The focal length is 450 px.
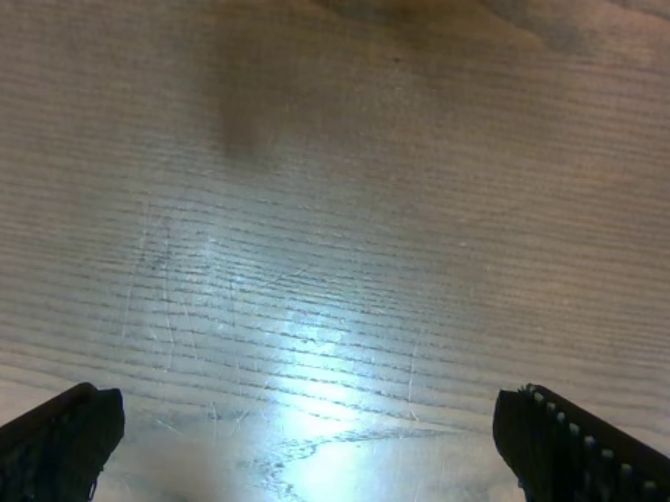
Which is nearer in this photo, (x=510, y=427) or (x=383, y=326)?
(x=510, y=427)

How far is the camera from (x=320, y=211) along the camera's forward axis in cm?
19.4

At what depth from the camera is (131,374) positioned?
0.210 m

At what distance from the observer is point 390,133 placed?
0.187 meters

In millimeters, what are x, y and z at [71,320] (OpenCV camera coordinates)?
(-120, 31, 199)

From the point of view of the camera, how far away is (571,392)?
0.758 feet

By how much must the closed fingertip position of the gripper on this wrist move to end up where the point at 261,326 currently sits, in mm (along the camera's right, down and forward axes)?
(-28, 1, 113)

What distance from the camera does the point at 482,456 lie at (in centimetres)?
23.9

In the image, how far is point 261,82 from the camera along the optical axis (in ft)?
0.581

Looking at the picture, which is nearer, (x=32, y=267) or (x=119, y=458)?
(x=32, y=267)

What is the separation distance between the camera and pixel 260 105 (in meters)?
0.180

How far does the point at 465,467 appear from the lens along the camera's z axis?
24.0cm

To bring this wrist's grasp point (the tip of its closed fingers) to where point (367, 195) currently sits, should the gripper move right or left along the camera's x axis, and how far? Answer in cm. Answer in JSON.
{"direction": "right", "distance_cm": 1.9}

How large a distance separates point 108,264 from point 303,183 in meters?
0.093

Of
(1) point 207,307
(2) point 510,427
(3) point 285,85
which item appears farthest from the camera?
(1) point 207,307

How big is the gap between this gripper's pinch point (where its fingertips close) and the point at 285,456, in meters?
0.154

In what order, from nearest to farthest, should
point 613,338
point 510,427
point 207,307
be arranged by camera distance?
point 510,427 < point 207,307 < point 613,338

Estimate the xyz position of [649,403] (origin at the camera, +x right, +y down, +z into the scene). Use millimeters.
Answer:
(160, 78, 237)

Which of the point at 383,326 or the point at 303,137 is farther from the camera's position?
the point at 383,326

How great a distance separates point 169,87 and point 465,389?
192 mm

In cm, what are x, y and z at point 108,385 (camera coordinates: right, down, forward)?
(-10.9, 6.4, 21.0)

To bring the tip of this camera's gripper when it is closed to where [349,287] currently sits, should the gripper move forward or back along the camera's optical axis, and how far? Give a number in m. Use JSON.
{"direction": "forward", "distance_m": 0.110}

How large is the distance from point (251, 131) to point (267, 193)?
26mm

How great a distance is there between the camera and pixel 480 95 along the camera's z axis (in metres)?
0.186

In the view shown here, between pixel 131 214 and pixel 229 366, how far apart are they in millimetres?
83

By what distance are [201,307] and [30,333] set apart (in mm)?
81

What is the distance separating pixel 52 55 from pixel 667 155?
25.5 cm
